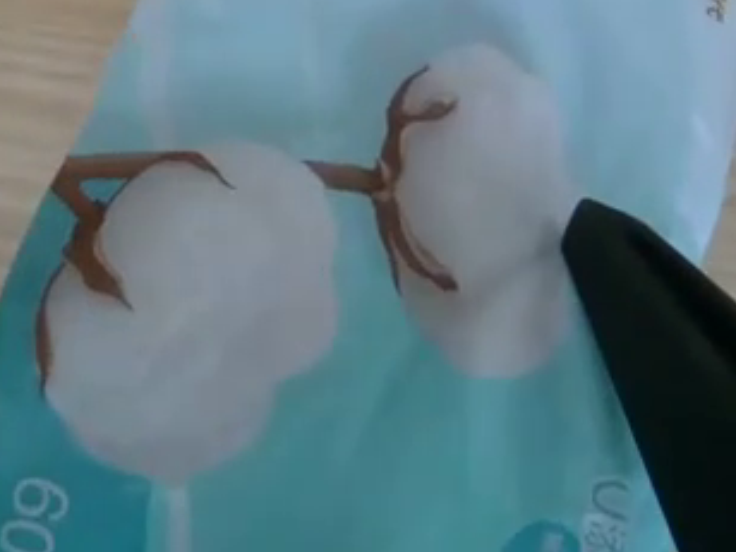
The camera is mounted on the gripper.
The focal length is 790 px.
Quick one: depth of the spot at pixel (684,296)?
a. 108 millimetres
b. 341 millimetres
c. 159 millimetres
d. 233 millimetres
a. 108 millimetres
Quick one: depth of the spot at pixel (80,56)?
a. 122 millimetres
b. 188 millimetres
b. 188 millimetres
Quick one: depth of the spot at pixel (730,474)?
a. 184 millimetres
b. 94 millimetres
b. 94 millimetres
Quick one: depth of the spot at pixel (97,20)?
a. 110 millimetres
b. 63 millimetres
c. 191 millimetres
c. 191 millimetres
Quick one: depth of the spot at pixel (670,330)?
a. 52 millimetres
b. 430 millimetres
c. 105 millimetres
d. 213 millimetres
c. 105 millimetres
